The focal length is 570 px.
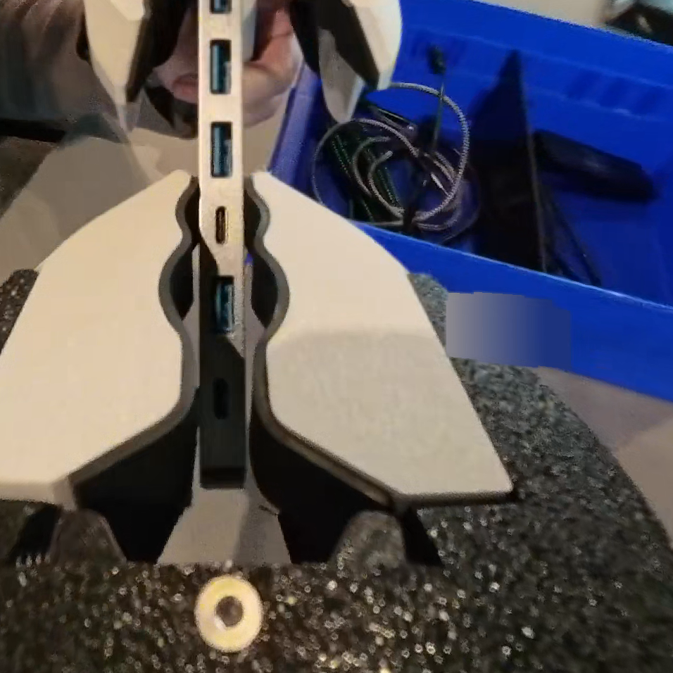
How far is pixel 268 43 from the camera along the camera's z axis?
221 mm

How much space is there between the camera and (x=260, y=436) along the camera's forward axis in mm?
77

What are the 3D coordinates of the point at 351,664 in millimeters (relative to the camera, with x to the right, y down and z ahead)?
(0, 26, 54)

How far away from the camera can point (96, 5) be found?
0.445 ft

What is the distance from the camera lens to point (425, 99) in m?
0.43

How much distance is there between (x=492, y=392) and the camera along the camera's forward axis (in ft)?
0.28

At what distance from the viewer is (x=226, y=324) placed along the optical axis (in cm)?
11.7

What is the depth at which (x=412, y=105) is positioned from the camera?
1.428 ft

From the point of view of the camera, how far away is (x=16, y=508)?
6.1 cm

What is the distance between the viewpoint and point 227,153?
113mm
